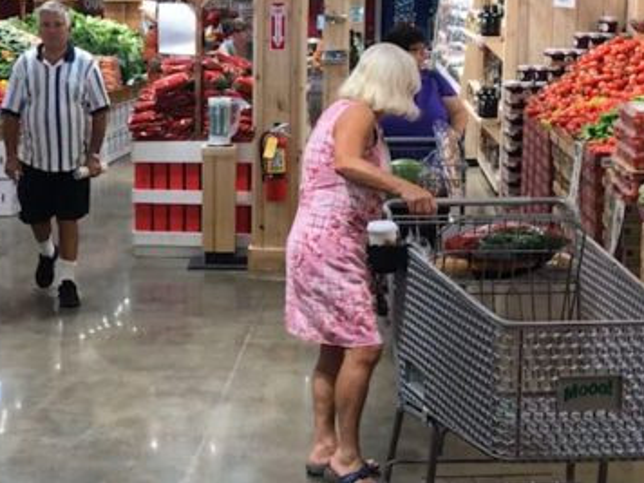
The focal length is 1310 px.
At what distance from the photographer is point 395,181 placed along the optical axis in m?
4.25

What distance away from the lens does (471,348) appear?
3561 millimetres

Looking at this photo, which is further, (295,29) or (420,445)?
(295,29)

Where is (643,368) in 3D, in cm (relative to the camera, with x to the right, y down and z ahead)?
(81, 32, 346)

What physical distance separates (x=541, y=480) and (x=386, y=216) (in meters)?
1.19

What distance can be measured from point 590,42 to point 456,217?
251 inches

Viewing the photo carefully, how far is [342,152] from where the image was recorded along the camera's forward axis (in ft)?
14.2

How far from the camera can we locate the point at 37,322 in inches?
272

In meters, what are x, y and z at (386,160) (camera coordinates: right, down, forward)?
(0.22, -0.28, 4.60)

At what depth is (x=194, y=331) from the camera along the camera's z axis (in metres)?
6.81

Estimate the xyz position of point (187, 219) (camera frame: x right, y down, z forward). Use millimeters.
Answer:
(-937, -151, 9076)

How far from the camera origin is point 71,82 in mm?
7286

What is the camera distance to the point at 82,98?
7299mm

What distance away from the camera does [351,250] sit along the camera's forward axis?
440 cm

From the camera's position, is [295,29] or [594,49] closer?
[295,29]

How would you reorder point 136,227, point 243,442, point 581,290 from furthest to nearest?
point 136,227, point 243,442, point 581,290

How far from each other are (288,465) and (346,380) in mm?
559

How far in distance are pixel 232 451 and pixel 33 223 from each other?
9.48 ft

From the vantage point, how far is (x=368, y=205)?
4.43 m

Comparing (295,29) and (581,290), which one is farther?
(295,29)

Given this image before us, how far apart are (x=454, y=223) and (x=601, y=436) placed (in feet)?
3.11

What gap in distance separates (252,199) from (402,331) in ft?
14.9

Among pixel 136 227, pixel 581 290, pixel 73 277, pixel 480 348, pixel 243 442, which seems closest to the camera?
pixel 480 348
